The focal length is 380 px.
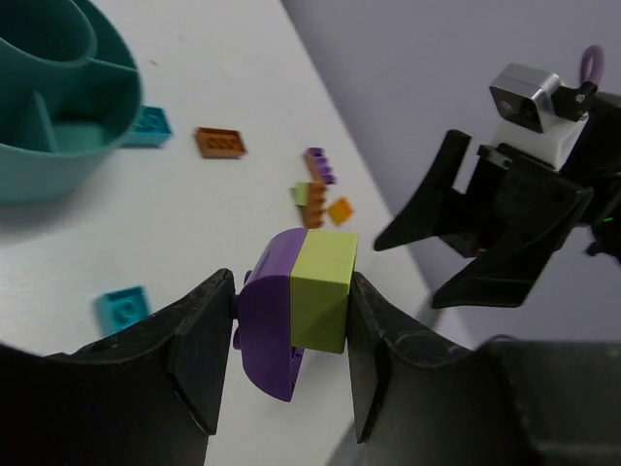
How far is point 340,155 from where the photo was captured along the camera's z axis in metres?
0.691

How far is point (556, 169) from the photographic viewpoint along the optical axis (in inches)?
11.21

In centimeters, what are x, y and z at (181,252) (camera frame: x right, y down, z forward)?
(-11.8, 1.6, 36.9)

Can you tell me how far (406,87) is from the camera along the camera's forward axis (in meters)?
0.722

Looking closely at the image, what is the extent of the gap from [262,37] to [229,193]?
34.3 centimetres

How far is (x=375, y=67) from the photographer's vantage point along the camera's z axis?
2.429 ft

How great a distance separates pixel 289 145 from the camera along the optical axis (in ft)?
1.904

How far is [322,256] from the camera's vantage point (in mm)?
130

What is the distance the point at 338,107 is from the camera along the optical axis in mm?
800

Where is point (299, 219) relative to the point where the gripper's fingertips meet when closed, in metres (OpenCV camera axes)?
(0.000, -0.040, 0.381)

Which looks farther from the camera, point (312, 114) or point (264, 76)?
point (312, 114)

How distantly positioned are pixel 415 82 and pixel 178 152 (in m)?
0.500

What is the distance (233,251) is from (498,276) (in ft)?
0.859

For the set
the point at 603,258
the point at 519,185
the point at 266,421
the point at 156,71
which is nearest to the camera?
the point at 519,185

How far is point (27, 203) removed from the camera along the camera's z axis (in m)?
0.283

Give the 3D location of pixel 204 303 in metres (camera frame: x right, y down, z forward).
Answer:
(-0.028, 0.019, 0.106)

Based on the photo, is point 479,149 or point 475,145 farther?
point 475,145

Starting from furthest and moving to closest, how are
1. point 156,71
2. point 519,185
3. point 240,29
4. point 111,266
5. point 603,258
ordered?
point 603,258, point 240,29, point 156,71, point 111,266, point 519,185

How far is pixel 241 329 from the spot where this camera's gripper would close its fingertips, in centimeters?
2.8

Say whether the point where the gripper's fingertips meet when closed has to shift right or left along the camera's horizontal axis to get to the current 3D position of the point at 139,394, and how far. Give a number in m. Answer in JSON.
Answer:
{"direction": "left", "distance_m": 0.022}

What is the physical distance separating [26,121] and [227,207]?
0.226 metres

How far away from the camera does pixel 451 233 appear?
13.84 inches

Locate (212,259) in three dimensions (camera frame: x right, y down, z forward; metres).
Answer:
(-0.094, 0.024, 0.394)

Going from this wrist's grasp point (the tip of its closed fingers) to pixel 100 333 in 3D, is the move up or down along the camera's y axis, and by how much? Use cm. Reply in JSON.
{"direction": "down", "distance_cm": 5.7}

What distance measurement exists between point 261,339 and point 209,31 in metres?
0.524

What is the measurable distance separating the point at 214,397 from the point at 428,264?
0.744 m
